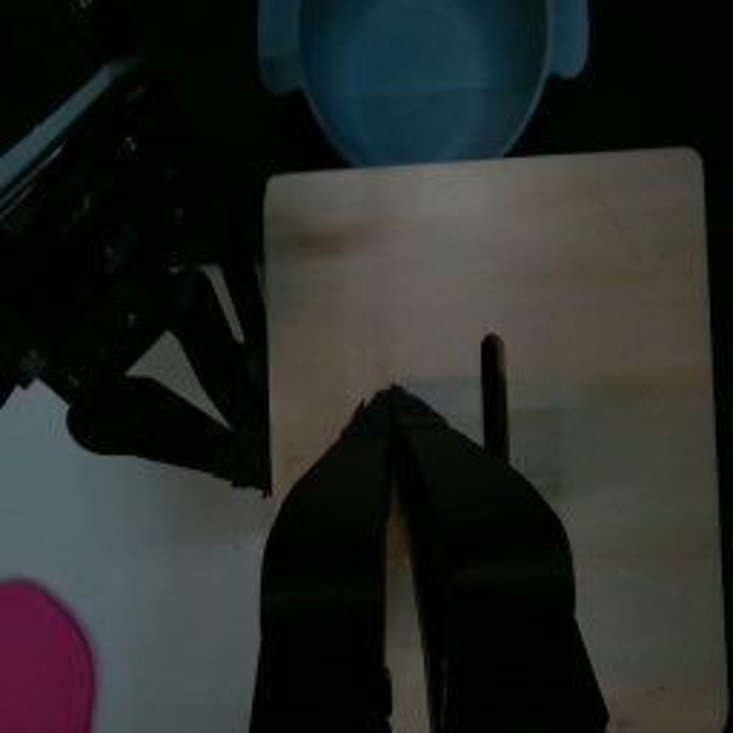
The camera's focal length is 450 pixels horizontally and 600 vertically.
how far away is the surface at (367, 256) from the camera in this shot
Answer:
It's 141 mm away.
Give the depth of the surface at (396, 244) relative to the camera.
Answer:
It's roughly 141 mm from the lens.
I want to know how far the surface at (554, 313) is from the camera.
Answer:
It's 140 mm away.
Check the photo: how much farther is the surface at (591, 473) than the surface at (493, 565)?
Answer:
The gap is 68 mm.
